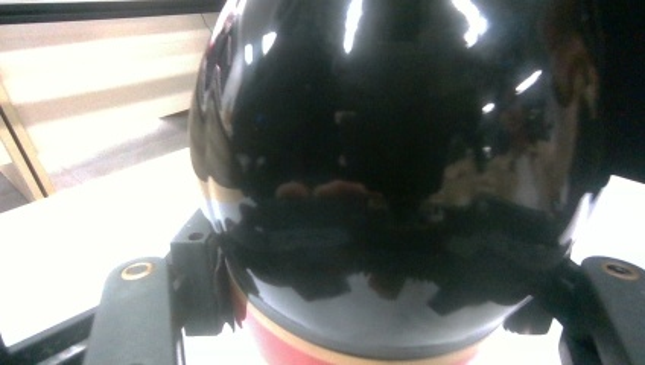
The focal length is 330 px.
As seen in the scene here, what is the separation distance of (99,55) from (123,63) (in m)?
0.080

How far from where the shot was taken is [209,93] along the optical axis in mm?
59

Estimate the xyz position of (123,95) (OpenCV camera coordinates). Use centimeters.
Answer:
(-76.6, -33.9, 126.4)

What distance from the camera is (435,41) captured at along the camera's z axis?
42mm

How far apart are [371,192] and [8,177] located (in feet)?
5.758

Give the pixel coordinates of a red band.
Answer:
(277,350)

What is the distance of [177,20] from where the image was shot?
1253 mm

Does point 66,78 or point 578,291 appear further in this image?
point 66,78

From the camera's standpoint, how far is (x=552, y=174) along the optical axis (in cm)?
4.9

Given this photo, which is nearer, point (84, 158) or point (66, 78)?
point (66, 78)

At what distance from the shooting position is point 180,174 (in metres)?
0.353

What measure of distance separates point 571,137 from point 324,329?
5.4 centimetres

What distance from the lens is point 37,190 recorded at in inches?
48.18

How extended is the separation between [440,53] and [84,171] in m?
1.615

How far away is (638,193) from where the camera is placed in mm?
342

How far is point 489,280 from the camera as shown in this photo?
5.5 centimetres

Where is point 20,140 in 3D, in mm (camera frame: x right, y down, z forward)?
(-1020, -143, 1106)

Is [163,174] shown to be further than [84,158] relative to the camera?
No
